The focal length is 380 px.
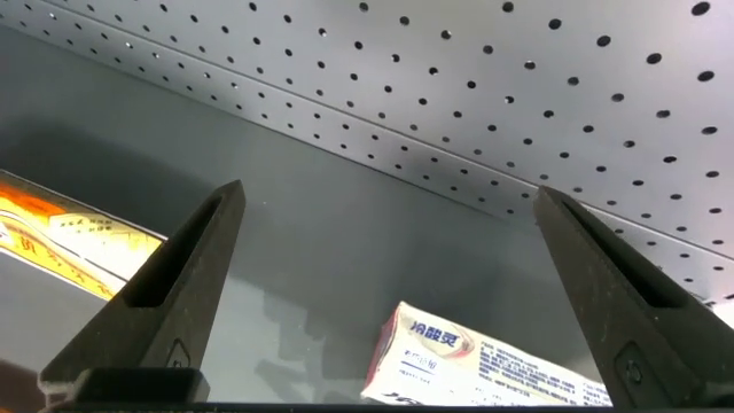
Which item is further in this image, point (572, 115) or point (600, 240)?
point (572, 115)

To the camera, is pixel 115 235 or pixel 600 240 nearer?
pixel 600 240

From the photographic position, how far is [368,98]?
293 mm

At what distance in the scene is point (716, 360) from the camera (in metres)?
0.064

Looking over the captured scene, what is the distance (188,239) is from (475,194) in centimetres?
27.1

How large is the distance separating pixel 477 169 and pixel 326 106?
0.450 feet

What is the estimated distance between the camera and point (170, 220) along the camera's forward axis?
1.014 ft

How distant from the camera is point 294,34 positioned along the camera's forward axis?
0.273 meters

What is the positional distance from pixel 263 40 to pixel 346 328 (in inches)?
8.95

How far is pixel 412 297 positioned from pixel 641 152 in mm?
187

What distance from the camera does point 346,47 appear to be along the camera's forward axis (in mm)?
265

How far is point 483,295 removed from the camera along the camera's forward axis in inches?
11.71

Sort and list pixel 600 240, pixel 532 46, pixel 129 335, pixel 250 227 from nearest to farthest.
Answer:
1. pixel 129 335
2. pixel 600 240
3. pixel 532 46
4. pixel 250 227

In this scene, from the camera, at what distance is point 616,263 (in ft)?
0.292

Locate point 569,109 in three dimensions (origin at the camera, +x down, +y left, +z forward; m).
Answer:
(-0.062, -0.130, 0.237)

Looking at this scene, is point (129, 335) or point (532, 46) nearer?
point (129, 335)

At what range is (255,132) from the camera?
1.194ft

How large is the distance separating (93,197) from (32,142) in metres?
0.094

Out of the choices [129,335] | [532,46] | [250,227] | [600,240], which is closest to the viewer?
[129,335]

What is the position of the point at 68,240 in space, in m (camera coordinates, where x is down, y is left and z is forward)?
(0.021, 0.182, 0.227)

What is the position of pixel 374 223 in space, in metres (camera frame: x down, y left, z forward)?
(0.014, -0.008, 0.328)

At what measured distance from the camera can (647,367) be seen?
2.84 inches

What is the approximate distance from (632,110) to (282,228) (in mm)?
260
